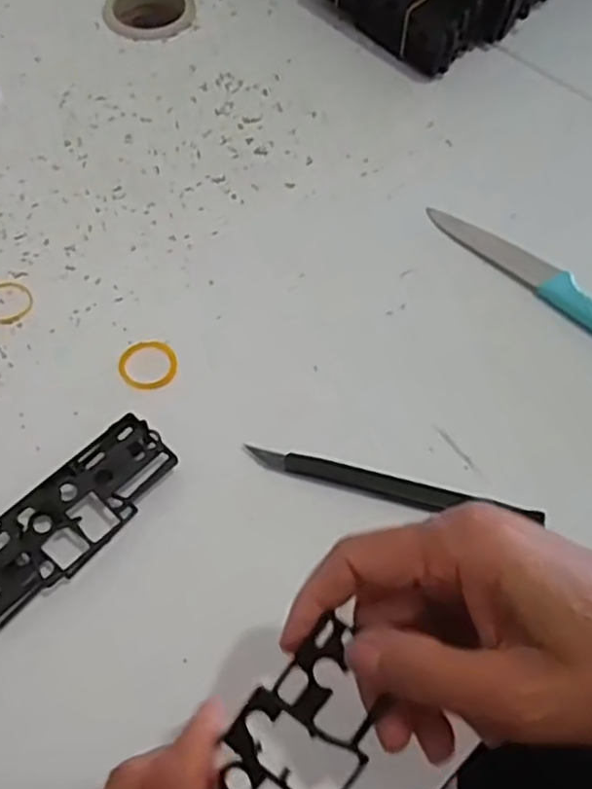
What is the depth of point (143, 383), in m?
0.408
